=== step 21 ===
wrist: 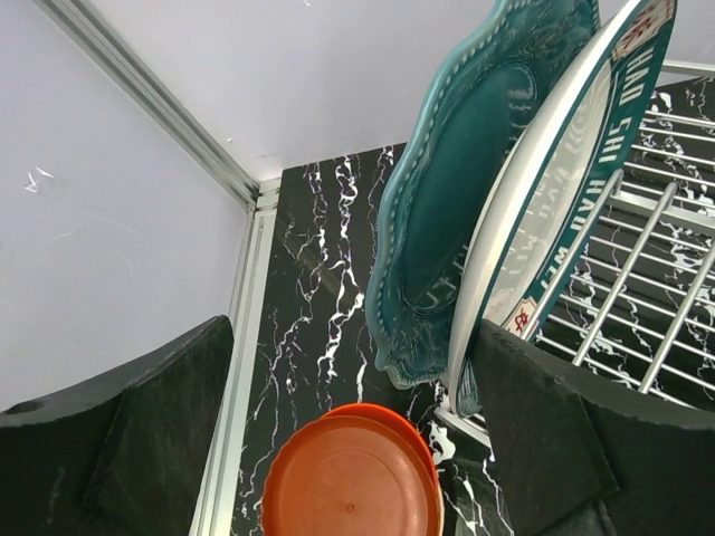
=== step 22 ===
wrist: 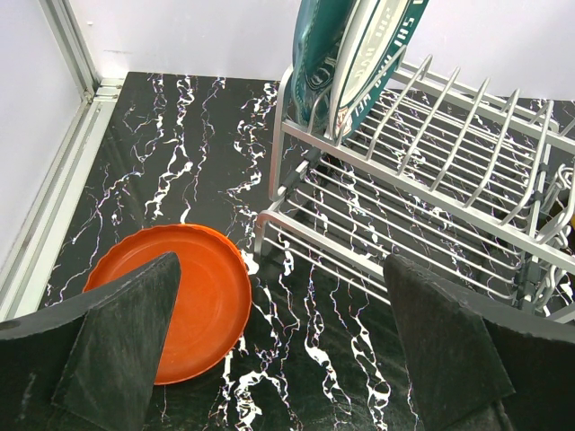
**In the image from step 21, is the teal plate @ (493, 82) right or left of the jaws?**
right

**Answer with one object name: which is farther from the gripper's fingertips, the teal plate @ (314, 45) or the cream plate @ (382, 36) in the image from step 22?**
cream plate

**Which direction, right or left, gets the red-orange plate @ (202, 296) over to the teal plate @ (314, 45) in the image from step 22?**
right

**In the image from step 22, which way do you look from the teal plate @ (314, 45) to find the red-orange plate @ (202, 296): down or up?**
down

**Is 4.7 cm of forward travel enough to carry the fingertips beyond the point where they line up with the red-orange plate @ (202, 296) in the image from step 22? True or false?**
False

